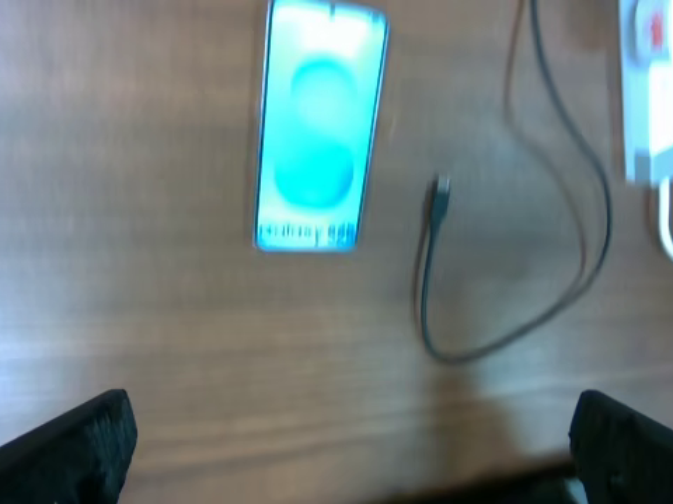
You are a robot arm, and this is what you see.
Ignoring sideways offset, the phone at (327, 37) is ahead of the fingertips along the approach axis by 213 mm.
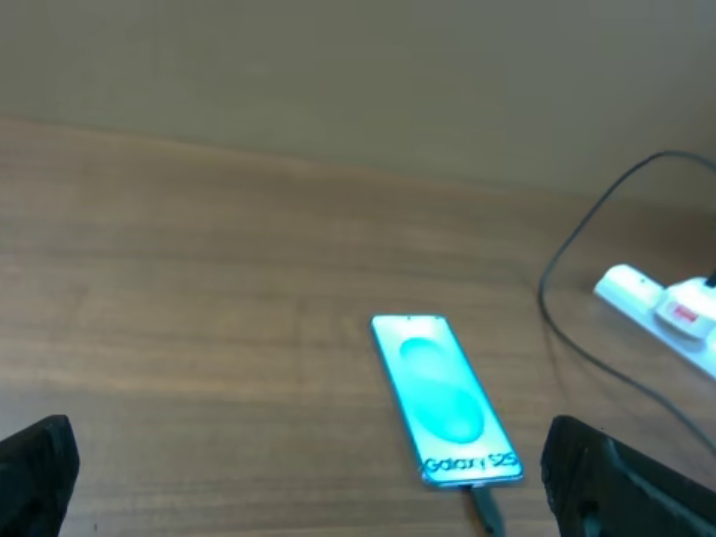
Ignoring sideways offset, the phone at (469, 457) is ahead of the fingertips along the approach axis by 154 mm.
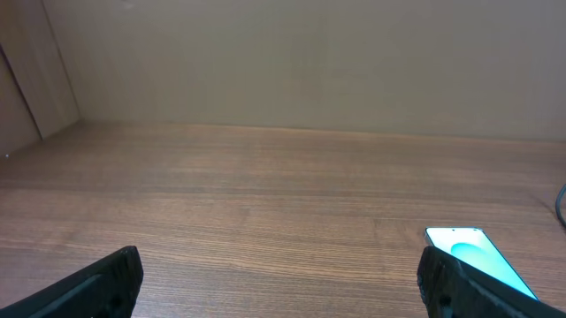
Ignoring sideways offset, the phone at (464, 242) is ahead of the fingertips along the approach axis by 181 mm.
